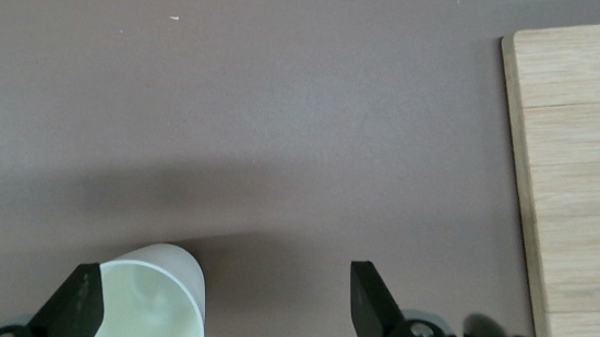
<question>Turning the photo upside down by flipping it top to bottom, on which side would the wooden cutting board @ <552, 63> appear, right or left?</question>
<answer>right</answer>
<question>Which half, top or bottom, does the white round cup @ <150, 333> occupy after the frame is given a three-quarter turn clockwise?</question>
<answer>bottom</answer>
